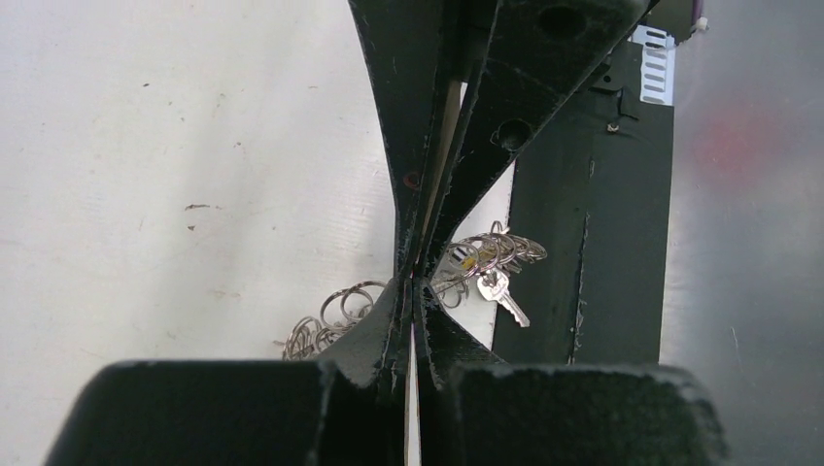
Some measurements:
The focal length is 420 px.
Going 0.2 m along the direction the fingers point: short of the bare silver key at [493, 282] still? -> Nope
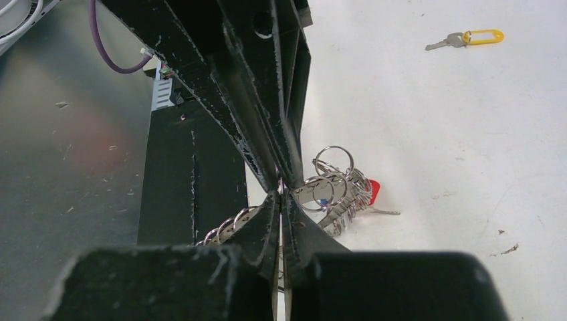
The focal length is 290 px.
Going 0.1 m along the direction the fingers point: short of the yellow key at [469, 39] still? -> Yep
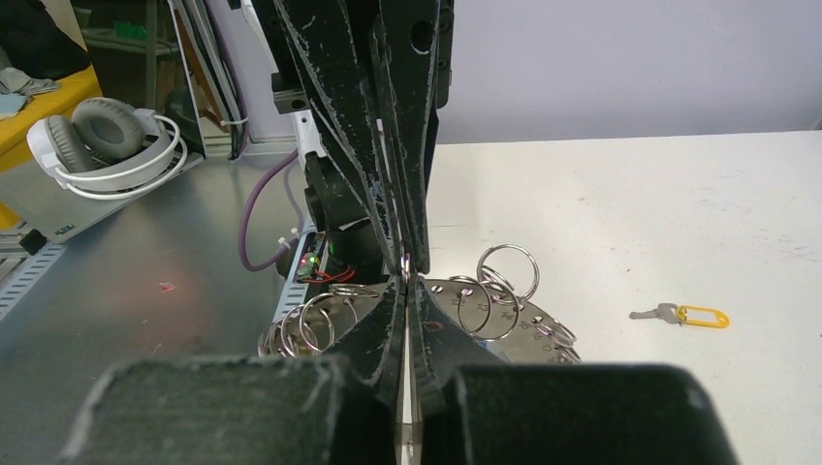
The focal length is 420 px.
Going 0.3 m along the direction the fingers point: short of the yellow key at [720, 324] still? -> Nope
